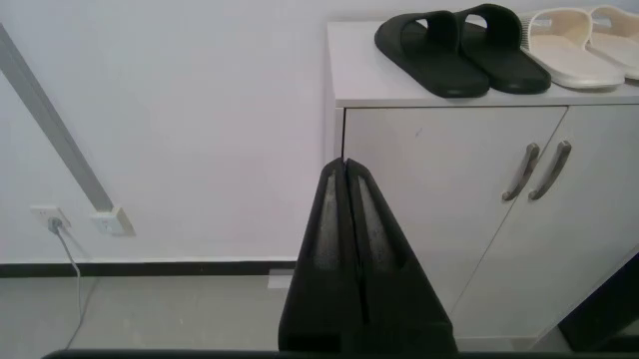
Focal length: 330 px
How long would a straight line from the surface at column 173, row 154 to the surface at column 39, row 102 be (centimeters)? 26.5 cm
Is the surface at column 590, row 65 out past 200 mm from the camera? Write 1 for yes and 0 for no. 1
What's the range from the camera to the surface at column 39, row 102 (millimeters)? 648 mm
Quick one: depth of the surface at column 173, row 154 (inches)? 29.4 in
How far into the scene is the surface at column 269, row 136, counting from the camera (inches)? 28.4 in
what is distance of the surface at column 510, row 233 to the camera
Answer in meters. 0.522 m
